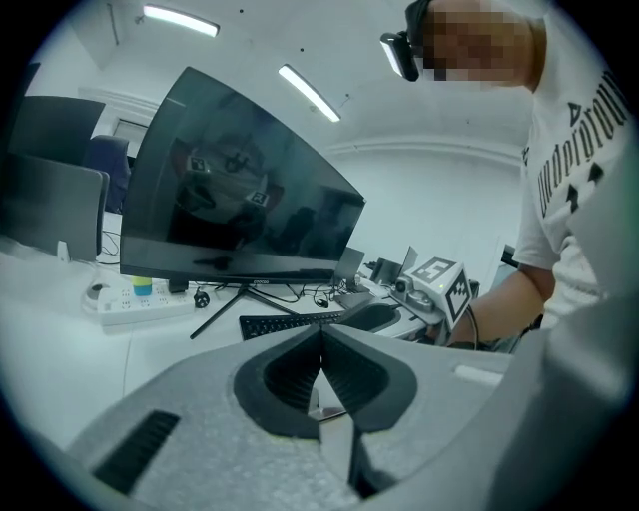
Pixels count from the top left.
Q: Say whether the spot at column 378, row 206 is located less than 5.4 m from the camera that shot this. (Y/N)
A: Y
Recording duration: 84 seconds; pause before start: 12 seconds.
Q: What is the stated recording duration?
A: The stated recording duration is 84 seconds.
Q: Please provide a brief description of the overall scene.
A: The photo shows an indoor workspace with a white desk holding a computer monitor, a keyboard, cables and a power strip. A person in a white T-shirt with dark lettering stands at the right, with an arm extended towards a device bearing black and white markers. The jaws of a gripper are visible in the foreground.
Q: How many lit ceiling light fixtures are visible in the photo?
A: There are two lit ceiling light fixtures visible.
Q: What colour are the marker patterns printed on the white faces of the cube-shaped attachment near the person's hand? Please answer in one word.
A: Black
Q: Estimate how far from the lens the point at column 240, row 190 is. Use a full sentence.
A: The distance between the lens and the point at column 240, row 190 is 0.26 m.
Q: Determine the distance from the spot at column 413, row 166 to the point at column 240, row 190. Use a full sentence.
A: The actual distance between the spot at column 413, row 166 and the point at column 240, row 190 is close to 2.92 m.
